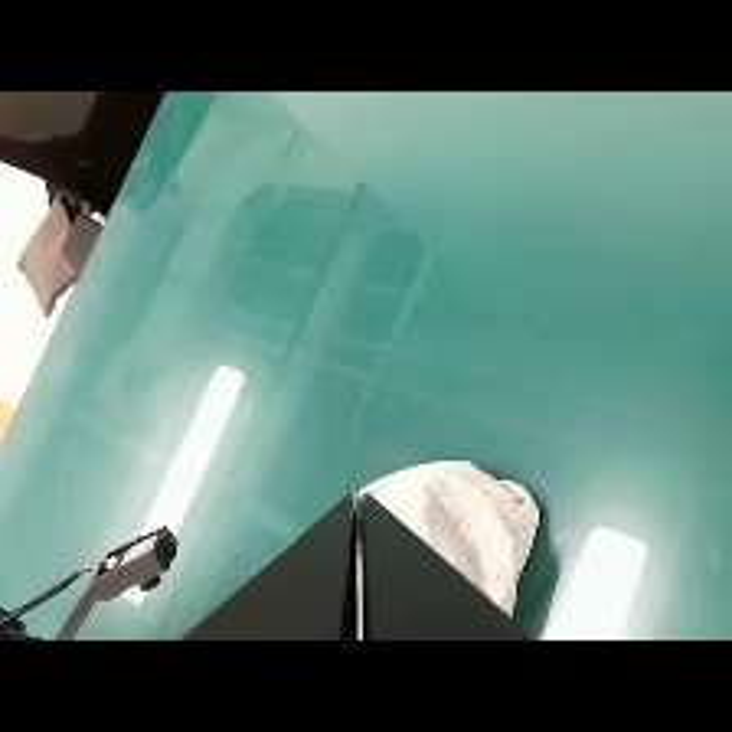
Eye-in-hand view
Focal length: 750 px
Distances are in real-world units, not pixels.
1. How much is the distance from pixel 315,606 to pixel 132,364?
69.9 cm
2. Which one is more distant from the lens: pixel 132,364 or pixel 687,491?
pixel 132,364
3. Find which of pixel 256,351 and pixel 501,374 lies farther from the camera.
pixel 256,351
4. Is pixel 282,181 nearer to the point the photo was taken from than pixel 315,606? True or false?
false
